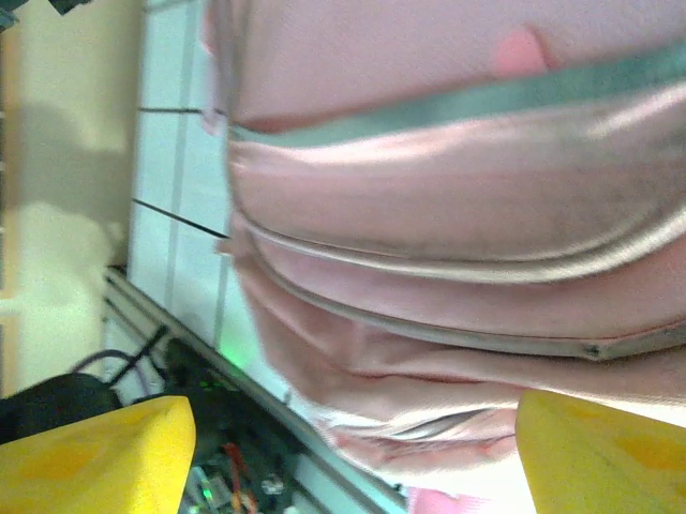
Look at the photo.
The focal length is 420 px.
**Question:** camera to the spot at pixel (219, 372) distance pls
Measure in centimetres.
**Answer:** It's 35.7cm away.

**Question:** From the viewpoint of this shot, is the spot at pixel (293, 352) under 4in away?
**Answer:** no

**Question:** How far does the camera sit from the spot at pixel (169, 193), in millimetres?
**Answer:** It's roughly 417mm from the lens.

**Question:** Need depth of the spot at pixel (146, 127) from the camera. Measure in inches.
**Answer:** Somewhere near 17.8in.

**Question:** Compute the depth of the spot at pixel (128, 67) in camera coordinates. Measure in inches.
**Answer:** Looks like 19.4in.

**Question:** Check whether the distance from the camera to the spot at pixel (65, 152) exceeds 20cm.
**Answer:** yes

